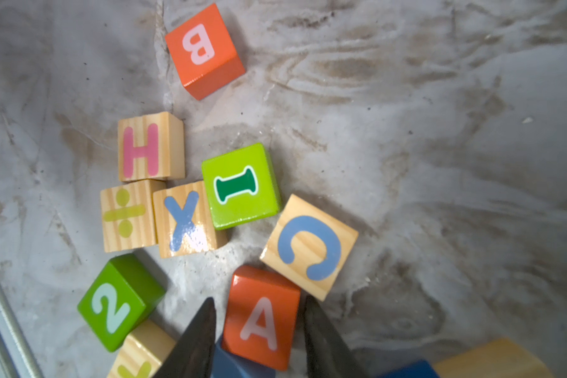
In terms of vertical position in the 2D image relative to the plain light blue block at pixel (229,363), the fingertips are further up.
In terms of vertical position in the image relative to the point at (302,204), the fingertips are further down.
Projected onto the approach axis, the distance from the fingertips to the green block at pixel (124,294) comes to 0.5 cm.
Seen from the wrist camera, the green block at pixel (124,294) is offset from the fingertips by 6.5 cm to the left.
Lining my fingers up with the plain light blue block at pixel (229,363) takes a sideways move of 1.3 cm to the left.
